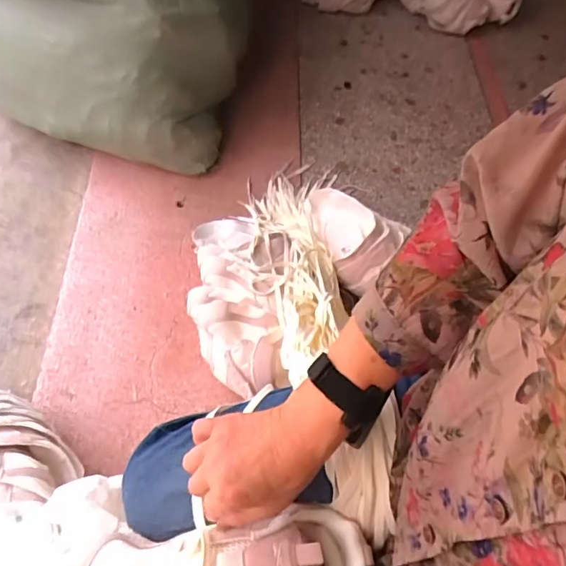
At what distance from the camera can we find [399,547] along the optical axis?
36.3 cm

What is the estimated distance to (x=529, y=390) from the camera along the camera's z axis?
22.8 cm

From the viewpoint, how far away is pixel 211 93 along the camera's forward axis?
1.173m

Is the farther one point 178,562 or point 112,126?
point 112,126

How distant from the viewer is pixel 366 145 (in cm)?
124.4

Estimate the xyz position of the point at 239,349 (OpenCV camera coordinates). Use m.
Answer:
(-0.072, 0.114, 0.837)

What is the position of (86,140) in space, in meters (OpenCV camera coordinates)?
(-0.442, -0.325, 1.105)

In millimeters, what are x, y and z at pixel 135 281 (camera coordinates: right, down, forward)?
(-308, -3, 1028)

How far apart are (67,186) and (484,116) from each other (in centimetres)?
115.6

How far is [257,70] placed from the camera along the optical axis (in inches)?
49.74

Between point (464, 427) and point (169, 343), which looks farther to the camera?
point (169, 343)

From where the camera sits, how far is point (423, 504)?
1.099ft

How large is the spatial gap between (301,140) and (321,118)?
101 millimetres

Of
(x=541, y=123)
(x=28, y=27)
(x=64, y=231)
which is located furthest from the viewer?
(x=64, y=231)

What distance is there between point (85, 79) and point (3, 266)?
1.412 ft

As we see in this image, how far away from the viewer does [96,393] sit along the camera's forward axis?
2.990 ft

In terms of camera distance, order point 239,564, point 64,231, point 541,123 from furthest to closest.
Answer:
point 64,231 > point 239,564 > point 541,123

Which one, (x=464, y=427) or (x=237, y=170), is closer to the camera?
(x=464, y=427)

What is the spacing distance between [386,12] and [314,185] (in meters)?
0.804

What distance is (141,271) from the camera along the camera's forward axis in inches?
40.89

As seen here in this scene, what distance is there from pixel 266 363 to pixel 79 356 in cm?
41.4

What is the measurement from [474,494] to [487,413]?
0.178ft

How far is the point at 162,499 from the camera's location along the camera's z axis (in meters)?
0.430
